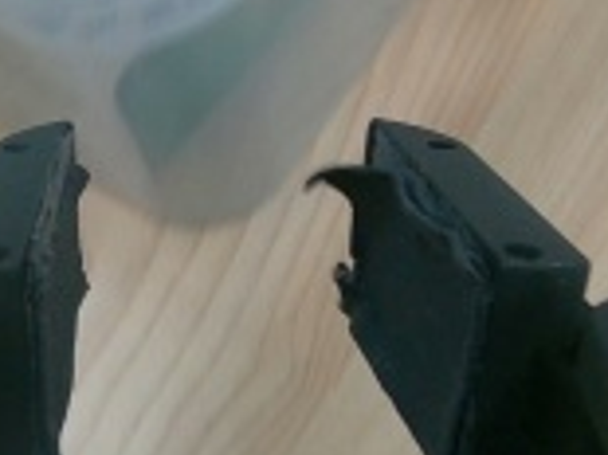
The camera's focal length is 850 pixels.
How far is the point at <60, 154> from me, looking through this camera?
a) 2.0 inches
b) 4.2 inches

b) 4.2 inches

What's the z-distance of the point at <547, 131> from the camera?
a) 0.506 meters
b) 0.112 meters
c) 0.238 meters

c) 0.238 meters

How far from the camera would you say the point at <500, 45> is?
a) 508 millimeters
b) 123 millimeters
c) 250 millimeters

c) 250 millimeters

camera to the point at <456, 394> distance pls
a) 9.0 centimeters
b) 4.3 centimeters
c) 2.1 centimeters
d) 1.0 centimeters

a) 9.0 centimeters

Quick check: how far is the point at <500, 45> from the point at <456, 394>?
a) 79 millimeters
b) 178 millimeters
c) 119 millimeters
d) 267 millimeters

b) 178 millimeters

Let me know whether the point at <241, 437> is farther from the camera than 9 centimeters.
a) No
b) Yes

b) Yes

